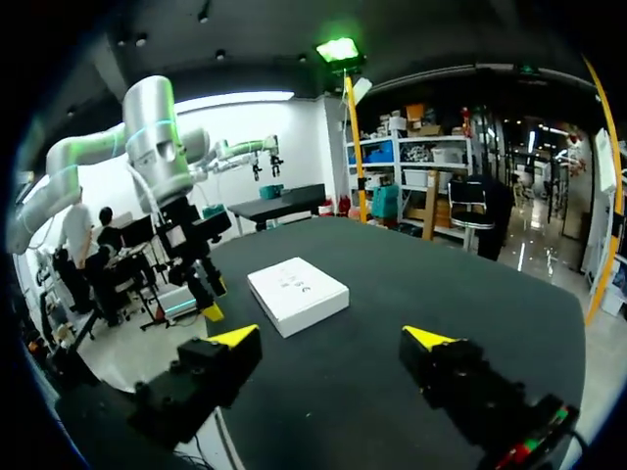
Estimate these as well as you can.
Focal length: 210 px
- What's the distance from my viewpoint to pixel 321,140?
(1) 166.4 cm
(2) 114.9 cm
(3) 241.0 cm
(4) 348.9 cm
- 4
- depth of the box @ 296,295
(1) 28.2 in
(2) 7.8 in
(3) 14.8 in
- 3
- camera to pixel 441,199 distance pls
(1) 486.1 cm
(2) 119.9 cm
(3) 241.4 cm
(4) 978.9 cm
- 3
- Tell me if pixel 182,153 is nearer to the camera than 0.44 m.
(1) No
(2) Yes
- 2
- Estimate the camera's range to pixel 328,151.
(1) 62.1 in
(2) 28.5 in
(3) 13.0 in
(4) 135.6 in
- 4
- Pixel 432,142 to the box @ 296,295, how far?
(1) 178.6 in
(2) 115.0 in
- 2
